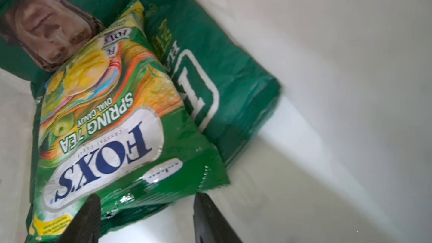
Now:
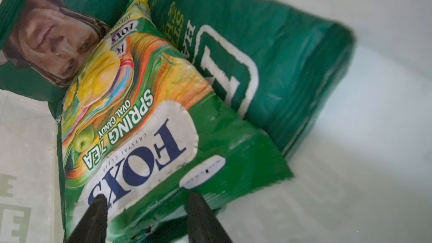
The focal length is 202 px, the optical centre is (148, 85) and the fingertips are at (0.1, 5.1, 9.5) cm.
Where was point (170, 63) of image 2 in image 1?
[152, 74]
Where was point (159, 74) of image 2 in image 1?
[142, 82]
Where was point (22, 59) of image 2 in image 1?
[14, 37]
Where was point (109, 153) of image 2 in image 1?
[86, 141]
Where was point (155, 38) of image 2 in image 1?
[144, 49]
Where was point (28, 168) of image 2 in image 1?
[2, 141]
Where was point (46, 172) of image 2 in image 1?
[20, 148]
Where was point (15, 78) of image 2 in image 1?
[3, 54]
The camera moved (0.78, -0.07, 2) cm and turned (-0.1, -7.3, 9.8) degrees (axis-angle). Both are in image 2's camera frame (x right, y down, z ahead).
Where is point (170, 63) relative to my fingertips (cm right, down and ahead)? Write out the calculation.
Same point in image 1: (152, 74)
Lens distortion: small
With the camera's turn undone = (152, 74) rotated by (0.1, 7.3, -9.8) degrees = (176, 71)
Parallax in y = 71 - 63 = 8 px, too small to triangulate
Depth by eye ≈ 12.2 cm
Right of the camera = (x - centre x) · depth / focal length = (170 - 148) · 12.2 / 202 = 1.3 cm
Down from the camera = (y - centre y) · depth / focal length = (63 - 85) · 12.2 / 202 = -1.3 cm
From the fingertips = (right, down, depth) - fingertips = (1.3, -1.3, 12.2) - (0.1, 5.1, 9.5) = (1.2, -6.4, 2.7) cm
Is that point where the fingertips would close? no
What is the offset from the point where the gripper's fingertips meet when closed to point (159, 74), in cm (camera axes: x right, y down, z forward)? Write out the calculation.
Same point in image 1: (142, 82)
Lens distortion: small
With the camera's turn undone = (142, 82) rotated by (0.1, 7.3, -9.8) degrees = (167, 81)
Parallax in x = 167 - 159 = 8 px, too small to triangulate
Depth by eye ≈ 12.4 cm
Right of the camera = (x - centre x) · depth / focal length = (159 - 148) · 12.4 / 202 = 0.7 cm
Down from the camera = (y - centre y) · depth / focal length = (74 - 85) · 12.4 / 202 = -0.7 cm
From the fingertips = (right, down, depth) - fingertips = (0.7, -0.7, 12.4) - (0.1, 5.1, 9.5) = (0.6, -5.8, 2.9) cm
Is that point where the fingertips would close? no
